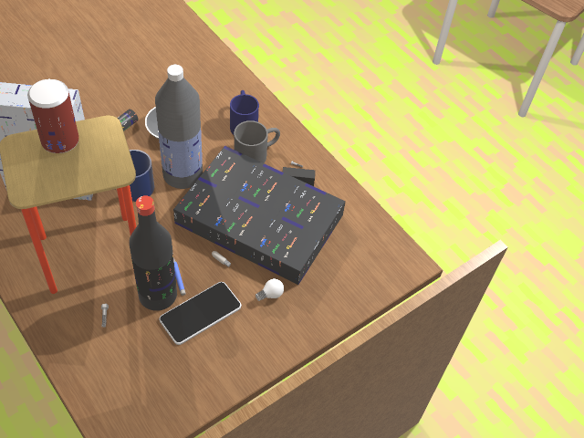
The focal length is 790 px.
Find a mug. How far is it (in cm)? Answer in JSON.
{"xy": [253, 137], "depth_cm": 180.3}
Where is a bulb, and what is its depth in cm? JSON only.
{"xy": [271, 290], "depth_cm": 156.1}
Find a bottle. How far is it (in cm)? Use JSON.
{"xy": [179, 130], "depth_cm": 158.4}
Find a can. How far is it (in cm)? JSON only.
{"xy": [53, 116], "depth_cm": 131.0}
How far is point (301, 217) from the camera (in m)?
1.647
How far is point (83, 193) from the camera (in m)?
1.342
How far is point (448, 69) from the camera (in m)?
2.961
